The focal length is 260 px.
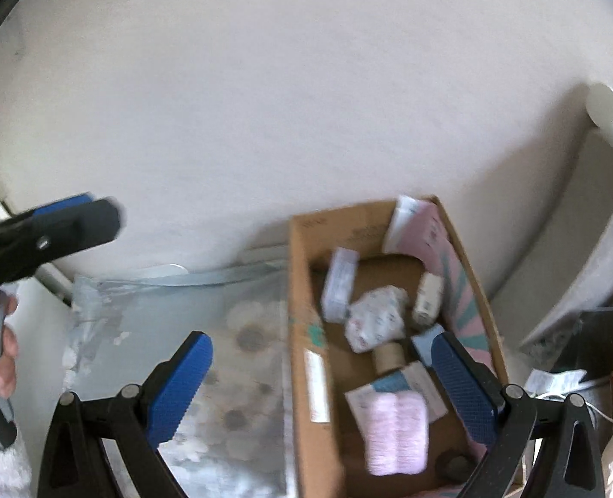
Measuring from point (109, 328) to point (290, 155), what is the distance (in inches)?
16.30

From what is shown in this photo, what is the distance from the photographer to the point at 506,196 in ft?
0.920

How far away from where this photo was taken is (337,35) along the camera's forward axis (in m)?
0.167

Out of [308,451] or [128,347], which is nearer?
[308,451]

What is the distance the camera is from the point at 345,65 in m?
0.189

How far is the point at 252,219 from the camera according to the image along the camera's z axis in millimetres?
327

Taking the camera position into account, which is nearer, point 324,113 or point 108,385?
point 324,113

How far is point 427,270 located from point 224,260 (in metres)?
0.285

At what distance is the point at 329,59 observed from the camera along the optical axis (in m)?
0.185

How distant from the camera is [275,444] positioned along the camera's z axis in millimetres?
231

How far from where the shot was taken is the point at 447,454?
0.174m

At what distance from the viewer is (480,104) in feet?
0.650

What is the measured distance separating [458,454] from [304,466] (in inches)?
6.54

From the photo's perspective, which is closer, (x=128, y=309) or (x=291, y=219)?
(x=291, y=219)

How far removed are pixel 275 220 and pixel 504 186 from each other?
1.015 feet

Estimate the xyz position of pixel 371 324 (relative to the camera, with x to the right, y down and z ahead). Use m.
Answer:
(0.068, 0.079, 0.261)

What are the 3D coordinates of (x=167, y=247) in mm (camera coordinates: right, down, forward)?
(-211, -3, 361)

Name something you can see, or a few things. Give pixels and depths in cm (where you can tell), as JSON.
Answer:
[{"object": "open cardboard box", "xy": [306, 294]}, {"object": "white patterned packet", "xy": [375, 319], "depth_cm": 26.1}, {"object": "flat clear pack", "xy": [341, 283]}, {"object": "small white carton", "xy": [429, 298], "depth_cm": 24.5}, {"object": "cardboard roll", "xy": [390, 356], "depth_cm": 24.4}, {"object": "floral cloth", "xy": [234, 354], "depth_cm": 30.8}]
